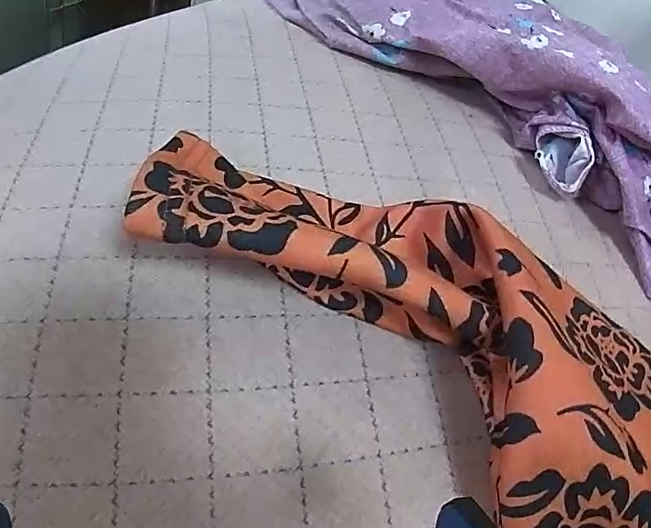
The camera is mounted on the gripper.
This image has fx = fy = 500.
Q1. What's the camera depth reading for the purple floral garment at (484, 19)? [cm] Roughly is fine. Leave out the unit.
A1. 38

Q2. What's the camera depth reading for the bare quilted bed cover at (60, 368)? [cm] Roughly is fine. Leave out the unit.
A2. 17

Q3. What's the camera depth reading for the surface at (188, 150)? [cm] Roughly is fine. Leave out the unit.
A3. 23

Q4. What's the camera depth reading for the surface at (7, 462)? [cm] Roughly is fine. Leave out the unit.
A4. 14

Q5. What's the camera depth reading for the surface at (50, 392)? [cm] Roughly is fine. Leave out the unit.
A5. 16

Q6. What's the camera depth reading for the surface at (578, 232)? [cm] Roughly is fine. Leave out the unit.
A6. 36

